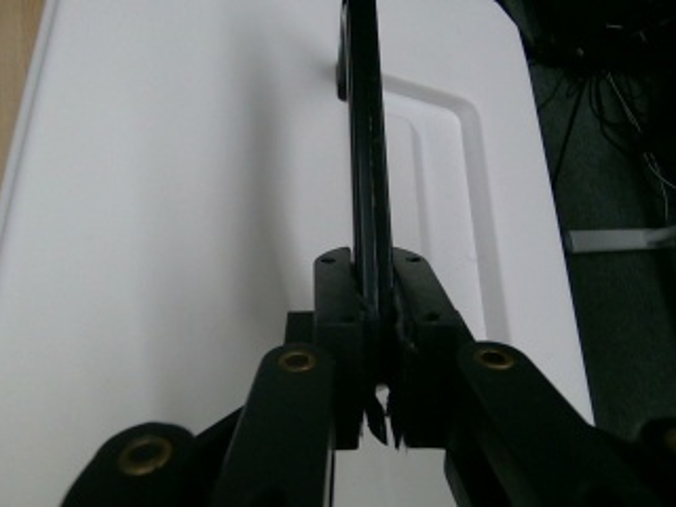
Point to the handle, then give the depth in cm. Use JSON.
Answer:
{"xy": [366, 159], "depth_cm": 9.9}

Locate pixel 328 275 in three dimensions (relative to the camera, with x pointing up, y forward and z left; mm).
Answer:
(-5, 99, 2)

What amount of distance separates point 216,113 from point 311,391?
191mm

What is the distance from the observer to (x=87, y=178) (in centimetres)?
18.9

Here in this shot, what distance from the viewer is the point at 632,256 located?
4.710ft

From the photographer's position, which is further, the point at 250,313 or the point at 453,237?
the point at 453,237

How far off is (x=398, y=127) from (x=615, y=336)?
4.391ft

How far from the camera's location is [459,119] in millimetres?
312

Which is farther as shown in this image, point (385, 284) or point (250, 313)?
point (250, 313)

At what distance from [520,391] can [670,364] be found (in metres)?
1.71

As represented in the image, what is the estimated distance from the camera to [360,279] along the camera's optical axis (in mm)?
95

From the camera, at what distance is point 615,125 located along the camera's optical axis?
1.52m

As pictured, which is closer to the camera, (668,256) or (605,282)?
(605,282)

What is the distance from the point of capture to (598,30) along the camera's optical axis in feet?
4.40

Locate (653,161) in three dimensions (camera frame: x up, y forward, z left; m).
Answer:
(0.306, 1.549, -1.053)

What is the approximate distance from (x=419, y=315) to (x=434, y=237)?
0.20m

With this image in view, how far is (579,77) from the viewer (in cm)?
148.5

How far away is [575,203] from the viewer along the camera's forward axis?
137.5 centimetres
